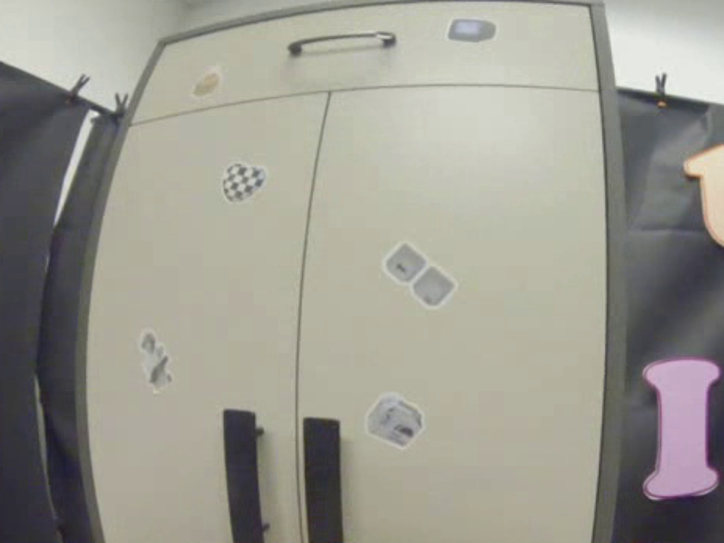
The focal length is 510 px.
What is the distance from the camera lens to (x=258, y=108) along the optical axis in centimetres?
48.3

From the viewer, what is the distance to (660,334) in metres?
0.784

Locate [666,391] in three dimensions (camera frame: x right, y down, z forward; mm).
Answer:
(538, 229, 739)

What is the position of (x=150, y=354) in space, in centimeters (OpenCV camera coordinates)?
(-21.0, 8.0, 45.3)

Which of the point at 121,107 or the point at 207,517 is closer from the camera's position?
the point at 207,517

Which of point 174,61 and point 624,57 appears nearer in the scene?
point 174,61

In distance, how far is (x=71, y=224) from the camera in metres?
1.122

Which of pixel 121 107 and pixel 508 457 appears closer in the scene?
pixel 508 457

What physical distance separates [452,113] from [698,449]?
78.2 centimetres

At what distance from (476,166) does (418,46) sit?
0.172 metres

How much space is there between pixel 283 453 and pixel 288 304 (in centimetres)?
14.3

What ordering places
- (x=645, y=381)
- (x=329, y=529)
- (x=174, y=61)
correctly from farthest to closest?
1. (x=645, y=381)
2. (x=174, y=61)
3. (x=329, y=529)

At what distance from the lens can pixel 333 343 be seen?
0.407 meters

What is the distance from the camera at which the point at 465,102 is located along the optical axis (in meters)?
0.428

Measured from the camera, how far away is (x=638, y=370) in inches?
30.48

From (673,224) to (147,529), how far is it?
3.351 ft

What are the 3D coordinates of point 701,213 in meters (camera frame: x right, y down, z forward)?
(0.661, -0.166, 0.832)

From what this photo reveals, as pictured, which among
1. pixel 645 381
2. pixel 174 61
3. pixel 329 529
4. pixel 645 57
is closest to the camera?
pixel 329 529

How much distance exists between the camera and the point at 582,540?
31.5 cm

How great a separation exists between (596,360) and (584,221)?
0.426ft

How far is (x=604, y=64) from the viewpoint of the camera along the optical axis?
41.0cm

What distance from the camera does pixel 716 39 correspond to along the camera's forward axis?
1.046 m

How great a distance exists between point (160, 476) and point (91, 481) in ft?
0.349
